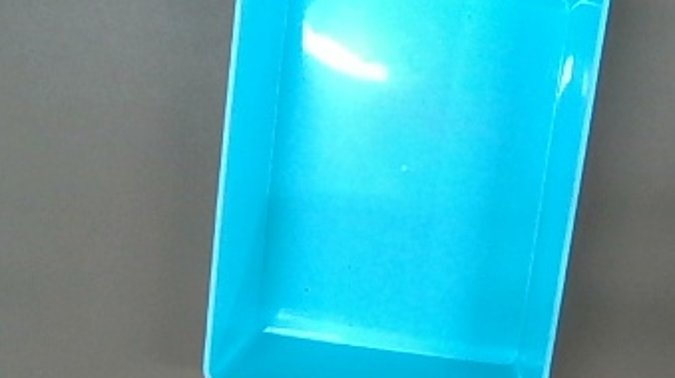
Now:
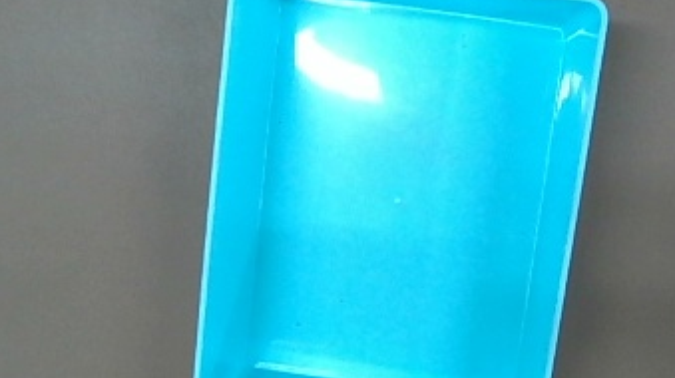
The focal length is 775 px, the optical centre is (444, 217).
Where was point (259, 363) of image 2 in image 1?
[269, 327]
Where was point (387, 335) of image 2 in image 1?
[394, 301]
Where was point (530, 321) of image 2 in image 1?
[534, 286]
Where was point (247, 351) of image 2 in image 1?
[257, 316]
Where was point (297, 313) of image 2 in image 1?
[306, 279]
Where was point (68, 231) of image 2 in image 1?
[82, 199]
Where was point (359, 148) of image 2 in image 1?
[366, 116]
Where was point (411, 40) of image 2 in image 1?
[417, 10]
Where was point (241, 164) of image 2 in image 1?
[252, 130]
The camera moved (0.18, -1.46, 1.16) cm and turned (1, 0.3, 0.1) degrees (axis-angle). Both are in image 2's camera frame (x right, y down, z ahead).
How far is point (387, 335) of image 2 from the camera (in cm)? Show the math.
In image 1: (394, 301)
Lens distortion: small
With the camera's turn undone = (394, 301) rotated by (-1, -0.3, -0.1) degrees = (390, 315)
Disparity in y = 315 - 335 = -20 px
Pixels from centre = 315 - 217 = 98 px
Depth = (focal length × move down - pixels from centre × move ahead) / disparity = (775 × (-1.46) - 98 × 1.16) / (-20) = (-1131.5 - 113.68) / (-20) = -1245.18 / (-20) = 62.3 cm
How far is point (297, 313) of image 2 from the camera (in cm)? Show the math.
In image 1: (306, 279)
Lens distortion: small
With the camera's turn undone = (306, 279) rotated by (-1, -0.3, -0.1) degrees = (302, 293)
Disparity in y = 293 - 313 = -20 px
Pixels from centre = 293 - 217 = 76 px
Depth = (focal length × move down - pixels from centre × move ahead) / disparity = (775 × (-1.46) - 76 × 1.16) / (-20) = (-1131.5 - 88.16) / (-20) = -1219.66 / (-20) = 61.0 cm
